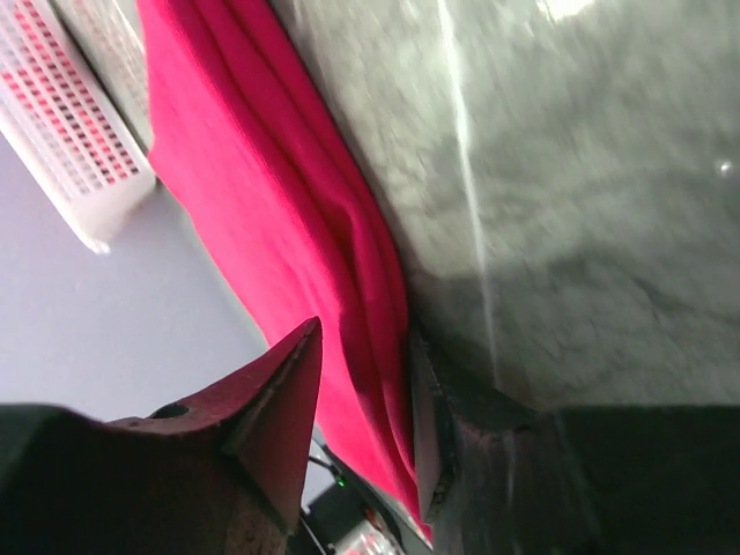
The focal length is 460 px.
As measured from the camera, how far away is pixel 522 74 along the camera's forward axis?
6.6cm

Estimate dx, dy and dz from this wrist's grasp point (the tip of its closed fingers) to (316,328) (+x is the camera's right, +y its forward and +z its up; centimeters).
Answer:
(-1.4, -0.8, 0.2)

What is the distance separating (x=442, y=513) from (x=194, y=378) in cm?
77.9

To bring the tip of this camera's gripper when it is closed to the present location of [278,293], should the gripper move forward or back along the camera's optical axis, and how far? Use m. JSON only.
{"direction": "forward", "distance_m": 0.056}

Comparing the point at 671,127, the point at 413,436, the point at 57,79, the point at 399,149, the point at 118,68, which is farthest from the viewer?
the point at 57,79

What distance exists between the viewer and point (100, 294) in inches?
27.50

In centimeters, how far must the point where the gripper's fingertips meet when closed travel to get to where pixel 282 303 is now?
7.1

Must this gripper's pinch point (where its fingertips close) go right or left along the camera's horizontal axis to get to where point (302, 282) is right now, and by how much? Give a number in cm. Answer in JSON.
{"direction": "left", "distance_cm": 2.3}

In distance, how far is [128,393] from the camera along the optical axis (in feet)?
2.379

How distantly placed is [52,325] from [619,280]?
80.5cm

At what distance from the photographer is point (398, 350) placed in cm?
13.2

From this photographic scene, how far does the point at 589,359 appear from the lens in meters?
0.088

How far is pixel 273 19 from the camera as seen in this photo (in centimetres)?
11.1

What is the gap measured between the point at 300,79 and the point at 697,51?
8.8 cm

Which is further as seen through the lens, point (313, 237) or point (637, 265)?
point (313, 237)

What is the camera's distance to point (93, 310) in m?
0.696

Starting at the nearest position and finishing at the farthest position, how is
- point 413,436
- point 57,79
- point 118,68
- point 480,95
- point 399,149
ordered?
point 480,95 < point 399,149 < point 413,436 < point 118,68 < point 57,79

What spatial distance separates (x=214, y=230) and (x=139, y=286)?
0.564 metres

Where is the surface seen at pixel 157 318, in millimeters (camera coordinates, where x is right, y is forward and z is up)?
(-360, 736, -71)

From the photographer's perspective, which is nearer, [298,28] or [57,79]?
[298,28]

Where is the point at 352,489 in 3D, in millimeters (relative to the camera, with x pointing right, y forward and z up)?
(-35, 575, -273)

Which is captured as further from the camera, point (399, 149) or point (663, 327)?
point (399, 149)

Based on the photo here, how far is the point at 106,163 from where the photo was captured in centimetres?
49.0

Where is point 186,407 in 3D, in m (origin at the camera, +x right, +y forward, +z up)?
(-0.034, 0.079, -0.023)

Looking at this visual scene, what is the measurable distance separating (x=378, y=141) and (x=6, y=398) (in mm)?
802

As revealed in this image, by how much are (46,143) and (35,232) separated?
10.89 inches

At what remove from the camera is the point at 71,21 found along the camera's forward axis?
1.409ft
